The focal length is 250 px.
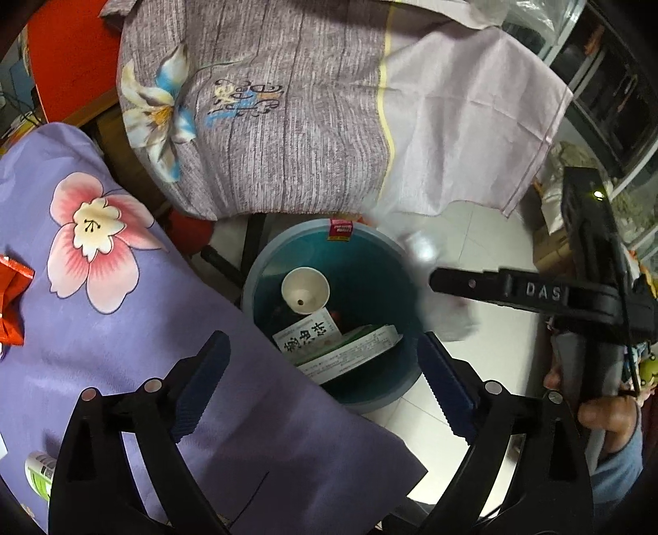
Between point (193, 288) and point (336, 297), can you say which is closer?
point (193, 288)

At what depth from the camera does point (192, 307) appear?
0.557 ft

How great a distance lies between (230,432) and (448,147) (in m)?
0.507

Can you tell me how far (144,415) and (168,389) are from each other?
15 mm

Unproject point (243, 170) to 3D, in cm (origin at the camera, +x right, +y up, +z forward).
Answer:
(-10.0, 12.4, 29.7)

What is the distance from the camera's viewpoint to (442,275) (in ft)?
0.536

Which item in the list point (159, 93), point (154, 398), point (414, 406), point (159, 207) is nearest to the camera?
point (154, 398)

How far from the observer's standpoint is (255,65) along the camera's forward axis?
326mm

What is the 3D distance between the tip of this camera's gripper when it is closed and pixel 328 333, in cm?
25.6

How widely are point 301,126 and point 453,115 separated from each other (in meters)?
0.281

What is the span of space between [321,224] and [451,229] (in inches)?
37.11

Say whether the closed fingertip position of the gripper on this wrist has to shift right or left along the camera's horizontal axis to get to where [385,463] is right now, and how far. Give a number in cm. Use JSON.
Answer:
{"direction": "right", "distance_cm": 5.2}

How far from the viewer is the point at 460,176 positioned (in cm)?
43.9

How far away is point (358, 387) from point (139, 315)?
273mm

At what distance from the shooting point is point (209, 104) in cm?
32.2

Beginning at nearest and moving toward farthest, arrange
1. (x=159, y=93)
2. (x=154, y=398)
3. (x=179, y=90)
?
(x=154, y=398)
(x=159, y=93)
(x=179, y=90)

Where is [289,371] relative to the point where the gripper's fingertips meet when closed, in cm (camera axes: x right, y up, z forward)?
(-2.4, -4.4, 4.8)

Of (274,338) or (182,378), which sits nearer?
(182,378)

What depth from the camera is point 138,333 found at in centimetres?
14.6

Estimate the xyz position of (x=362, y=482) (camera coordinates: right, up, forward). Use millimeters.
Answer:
(32, -167, 140)

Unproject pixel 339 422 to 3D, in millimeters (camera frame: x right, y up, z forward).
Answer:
(14, -116, 163)

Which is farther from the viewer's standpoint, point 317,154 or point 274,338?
point 274,338

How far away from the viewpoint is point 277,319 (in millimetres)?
378

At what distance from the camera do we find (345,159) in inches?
12.99

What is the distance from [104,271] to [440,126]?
1.742 ft

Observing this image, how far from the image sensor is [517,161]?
14.91 inches

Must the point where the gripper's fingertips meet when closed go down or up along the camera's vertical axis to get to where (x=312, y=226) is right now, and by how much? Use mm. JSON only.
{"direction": "up", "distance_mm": 84}
